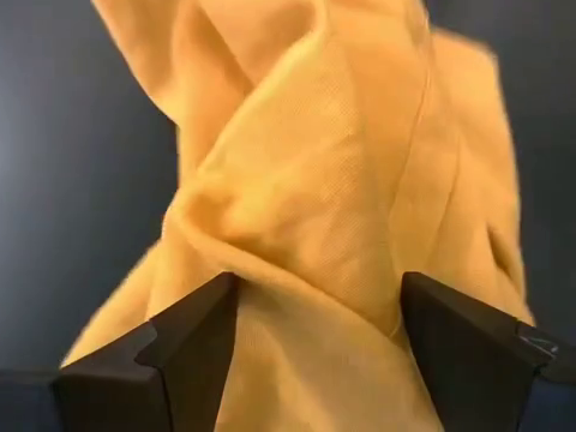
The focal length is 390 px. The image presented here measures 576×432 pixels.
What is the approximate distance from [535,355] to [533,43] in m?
0.125

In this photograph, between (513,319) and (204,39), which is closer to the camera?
(513,319)

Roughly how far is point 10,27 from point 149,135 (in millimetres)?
81

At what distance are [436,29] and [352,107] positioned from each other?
77 millimetres

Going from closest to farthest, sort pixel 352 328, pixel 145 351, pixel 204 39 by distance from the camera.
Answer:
pixel 145 351 < pixel 352 328 < pixel 204 39

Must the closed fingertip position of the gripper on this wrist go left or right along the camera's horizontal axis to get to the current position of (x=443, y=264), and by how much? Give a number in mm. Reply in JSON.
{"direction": "right", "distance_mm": 33}

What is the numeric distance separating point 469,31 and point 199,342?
142 mm

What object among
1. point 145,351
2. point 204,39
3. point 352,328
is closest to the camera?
point 145,351

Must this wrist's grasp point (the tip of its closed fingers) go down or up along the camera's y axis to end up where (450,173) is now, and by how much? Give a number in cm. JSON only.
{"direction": "up", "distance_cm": 3.2}

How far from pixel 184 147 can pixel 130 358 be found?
7.5cm

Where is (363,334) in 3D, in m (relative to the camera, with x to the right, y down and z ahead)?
(0.018, 0.028, 0.091)

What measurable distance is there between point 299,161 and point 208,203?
1.05 inches

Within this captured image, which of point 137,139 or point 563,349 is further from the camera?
point 137,139

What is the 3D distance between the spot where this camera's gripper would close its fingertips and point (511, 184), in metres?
0.068

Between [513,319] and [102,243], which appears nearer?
[513,319]

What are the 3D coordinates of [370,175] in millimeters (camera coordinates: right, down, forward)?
(20, -10, 93)

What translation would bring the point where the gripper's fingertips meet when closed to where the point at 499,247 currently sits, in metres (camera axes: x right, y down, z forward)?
(0.052, -0.011, 0.002)

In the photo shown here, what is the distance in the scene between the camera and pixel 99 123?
149mm

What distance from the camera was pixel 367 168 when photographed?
93 millimetres

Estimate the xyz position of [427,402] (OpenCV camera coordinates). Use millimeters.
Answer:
(34, 46, 95)

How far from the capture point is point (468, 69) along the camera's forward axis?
0.429ft

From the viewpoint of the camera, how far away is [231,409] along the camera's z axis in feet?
0.342

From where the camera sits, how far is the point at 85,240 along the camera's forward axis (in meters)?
0.142

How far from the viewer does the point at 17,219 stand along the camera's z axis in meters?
0.146

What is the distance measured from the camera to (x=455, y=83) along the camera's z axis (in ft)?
0.417

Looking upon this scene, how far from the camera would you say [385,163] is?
10.6 centimetres

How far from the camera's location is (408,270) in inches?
4.15
